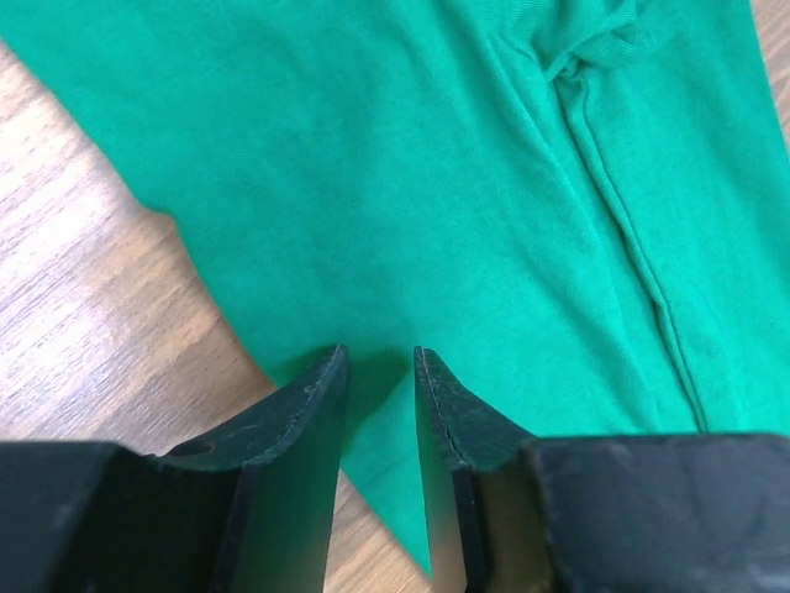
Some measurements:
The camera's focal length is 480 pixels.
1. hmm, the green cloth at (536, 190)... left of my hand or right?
right
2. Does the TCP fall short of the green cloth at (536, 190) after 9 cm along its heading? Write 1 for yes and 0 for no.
0
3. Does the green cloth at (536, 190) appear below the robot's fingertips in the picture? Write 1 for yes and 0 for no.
0
